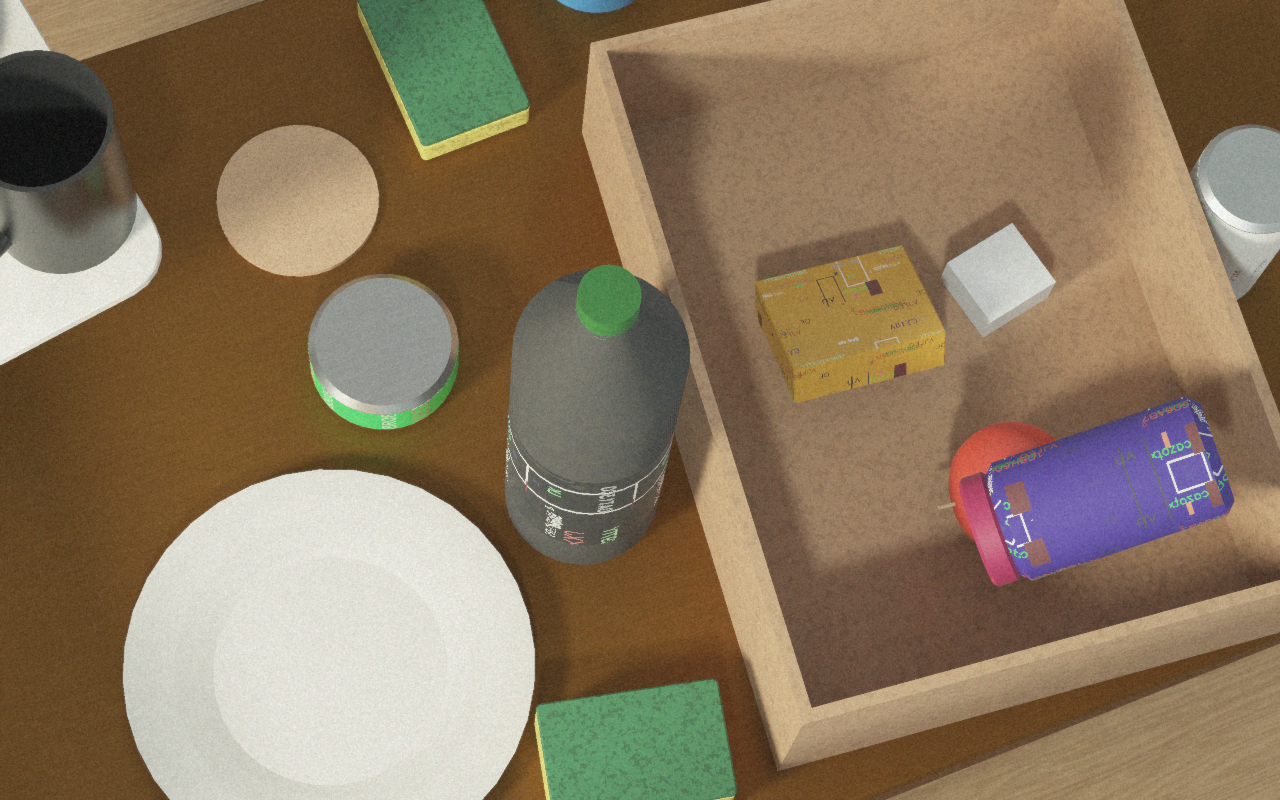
(1) From this vantage point, how far off is the coaster @ (297,200)?
Solution: 1.65 m
(2) How far away from the viewer does the surface at (921,602) sit?
Solution: 1.60 m
(3) Distance of the can @ (383,351) relative to the surface at (1136,75)?
Solution: 0.45 m
(4) Is the block @ (997,280) more than 1 m from where the picture was taken? Reply YES or NO.
Solution: YES
(5) what is distance of the surface at (368,434) to the camera
Solution: 1.61 m
